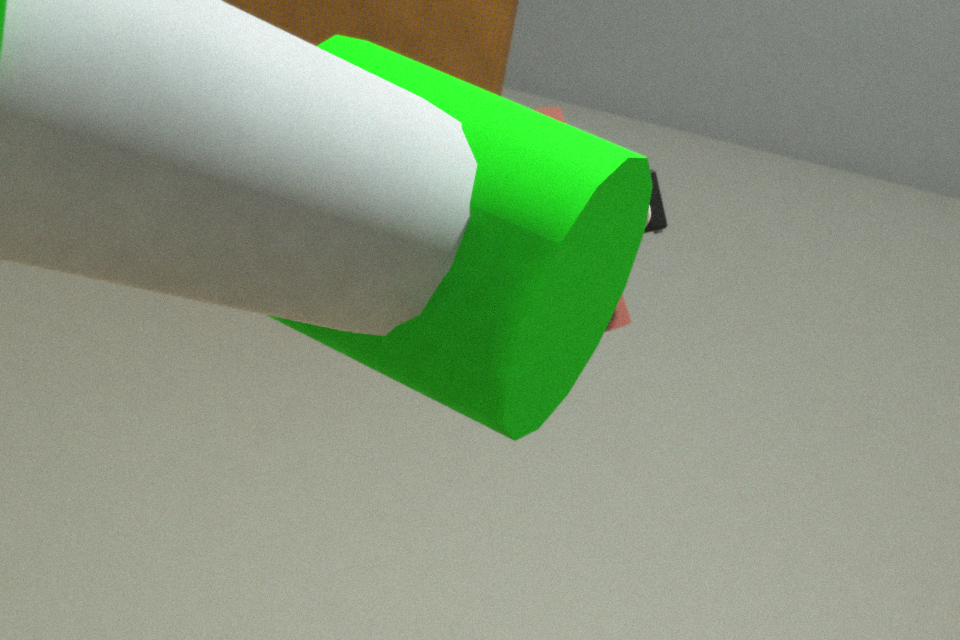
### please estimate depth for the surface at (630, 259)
I'd say 0.40 meters.

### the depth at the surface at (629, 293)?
The surface at (629, 293) sits about 2.48 meters away.

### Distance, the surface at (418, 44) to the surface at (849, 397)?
About 0.95 meters apart.

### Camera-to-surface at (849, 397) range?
I'd estimate 2.34 meters.

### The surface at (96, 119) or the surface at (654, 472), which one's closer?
The surface at (96, 119) is closest.

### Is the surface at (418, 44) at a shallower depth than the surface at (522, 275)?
No.

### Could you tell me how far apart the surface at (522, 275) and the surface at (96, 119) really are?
Estimated: 0.12 meters.

